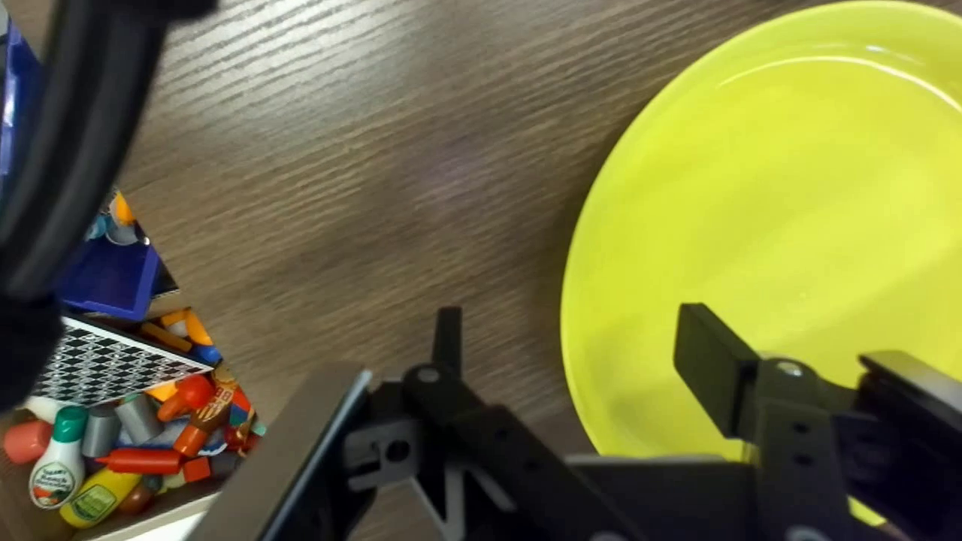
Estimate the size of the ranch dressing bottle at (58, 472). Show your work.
Real size ≈ 14.8 cm
Endpoints: (44, 508), (85, 410)
Size in the image = √((85 - 44)² + (508 - 410)²) = 106 px
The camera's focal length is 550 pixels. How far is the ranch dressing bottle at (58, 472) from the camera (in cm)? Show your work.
Distance = focal length × real size / size in the image = 550 × 14.8 / 106 = 76.8 cm
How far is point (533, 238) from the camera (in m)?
0.190
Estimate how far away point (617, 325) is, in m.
0.196
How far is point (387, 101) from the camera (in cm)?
17.5
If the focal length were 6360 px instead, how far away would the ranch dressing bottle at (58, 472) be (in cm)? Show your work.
Distance = focal length × real size / size in the image = 6360 × 14.8 / 106 = 888.0 cm
